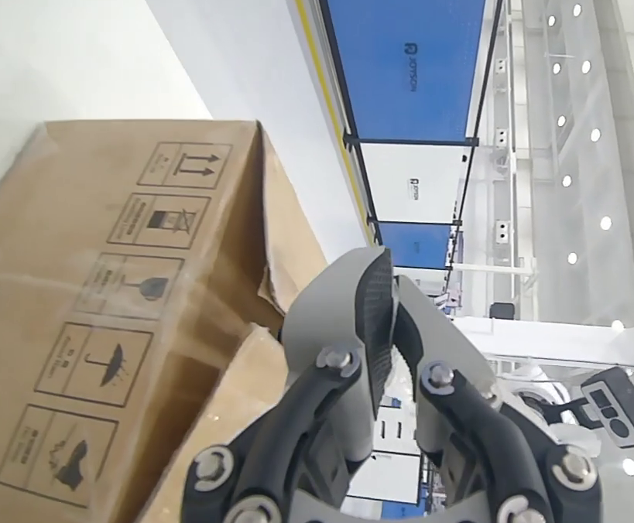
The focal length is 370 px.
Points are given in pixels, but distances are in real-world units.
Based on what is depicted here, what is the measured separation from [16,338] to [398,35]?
2717mm

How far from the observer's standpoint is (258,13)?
1.799m

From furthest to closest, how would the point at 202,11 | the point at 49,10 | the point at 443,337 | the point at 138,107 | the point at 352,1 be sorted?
the point at 352,1
the point at 202,11
the point at 138,107
the point at 49,10
the point at 443,337

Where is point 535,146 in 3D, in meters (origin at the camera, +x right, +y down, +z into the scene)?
(4.488, -2.432, 7.070)

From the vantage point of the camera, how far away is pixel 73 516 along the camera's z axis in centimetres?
14.9

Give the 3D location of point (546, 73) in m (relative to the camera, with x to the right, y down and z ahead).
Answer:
(4.728, -4.009, 7.067)

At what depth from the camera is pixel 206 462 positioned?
8.1cm

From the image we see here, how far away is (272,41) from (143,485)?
2.167 metres

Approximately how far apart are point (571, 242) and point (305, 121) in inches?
270.03

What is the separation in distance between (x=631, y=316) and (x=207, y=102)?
7.184 metres

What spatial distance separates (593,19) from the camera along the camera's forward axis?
251.53 inches

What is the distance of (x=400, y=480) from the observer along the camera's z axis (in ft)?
9.466

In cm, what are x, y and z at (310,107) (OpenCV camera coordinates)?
(-4.2, -101.0, 251.6)

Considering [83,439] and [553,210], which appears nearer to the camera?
[83,439]

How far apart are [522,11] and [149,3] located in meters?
8.915

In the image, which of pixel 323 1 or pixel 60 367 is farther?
pixel 323 1

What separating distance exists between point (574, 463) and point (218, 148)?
224 mm

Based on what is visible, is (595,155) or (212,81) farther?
(595,155)

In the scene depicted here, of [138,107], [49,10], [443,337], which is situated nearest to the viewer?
[443,337]

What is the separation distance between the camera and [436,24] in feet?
7.319

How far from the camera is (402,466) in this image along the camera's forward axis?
2912 mm

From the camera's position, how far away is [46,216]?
0.765 ft

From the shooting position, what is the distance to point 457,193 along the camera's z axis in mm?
3791
